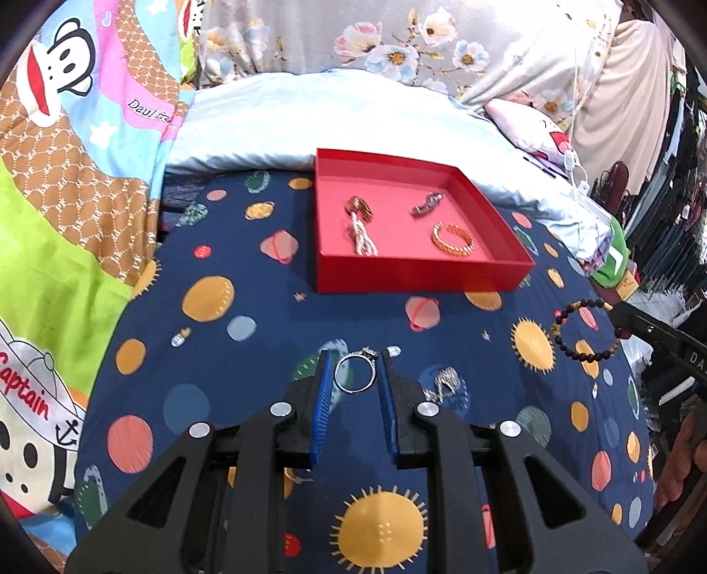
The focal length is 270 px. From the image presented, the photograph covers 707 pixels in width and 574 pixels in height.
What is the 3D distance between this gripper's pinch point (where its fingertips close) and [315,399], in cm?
5.0

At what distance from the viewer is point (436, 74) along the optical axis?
867 mm

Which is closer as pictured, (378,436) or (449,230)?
(378,436)

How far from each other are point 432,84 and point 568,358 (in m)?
1.190

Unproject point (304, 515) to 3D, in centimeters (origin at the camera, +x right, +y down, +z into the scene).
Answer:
(-3.2, 15.0, 12.9)

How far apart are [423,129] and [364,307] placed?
0.577 m

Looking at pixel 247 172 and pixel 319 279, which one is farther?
pixel 247 172

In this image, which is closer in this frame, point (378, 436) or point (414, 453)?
point (414, 453)

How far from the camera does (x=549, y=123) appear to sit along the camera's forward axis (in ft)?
2.475

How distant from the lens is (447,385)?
0.686 feet

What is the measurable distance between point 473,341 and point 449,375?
0.163 ft

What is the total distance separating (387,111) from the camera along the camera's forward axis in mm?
660

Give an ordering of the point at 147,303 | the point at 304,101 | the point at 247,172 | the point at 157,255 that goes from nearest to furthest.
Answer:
the point at 147,303, the point at 157,255, the point at 247,172, the point at 304,101

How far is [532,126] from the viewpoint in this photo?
2.485 feet

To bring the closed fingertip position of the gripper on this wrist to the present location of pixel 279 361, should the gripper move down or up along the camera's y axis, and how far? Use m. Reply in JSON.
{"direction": "down", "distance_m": 0.024}

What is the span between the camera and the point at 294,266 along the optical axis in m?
0.271

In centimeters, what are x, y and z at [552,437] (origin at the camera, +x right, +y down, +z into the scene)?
(19.2, 14.6, 17.9)

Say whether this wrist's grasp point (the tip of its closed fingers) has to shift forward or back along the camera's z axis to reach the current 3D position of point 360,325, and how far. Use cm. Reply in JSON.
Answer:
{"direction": "forward", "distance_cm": 10.6}

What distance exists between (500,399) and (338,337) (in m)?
0.158

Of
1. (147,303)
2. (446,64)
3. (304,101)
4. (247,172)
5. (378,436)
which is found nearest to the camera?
(378,436)

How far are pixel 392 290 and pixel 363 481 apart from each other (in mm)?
173

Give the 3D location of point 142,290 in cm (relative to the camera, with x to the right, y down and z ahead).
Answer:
(-21.7, 0.4, 21.8)

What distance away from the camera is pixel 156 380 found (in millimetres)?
167

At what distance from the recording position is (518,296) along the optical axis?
0.969ft

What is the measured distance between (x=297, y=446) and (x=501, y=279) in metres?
0.281

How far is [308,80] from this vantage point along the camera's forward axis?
2.621 feet

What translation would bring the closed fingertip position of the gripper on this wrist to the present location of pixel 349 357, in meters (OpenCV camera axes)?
(-0.003, 0.022, 0.084)
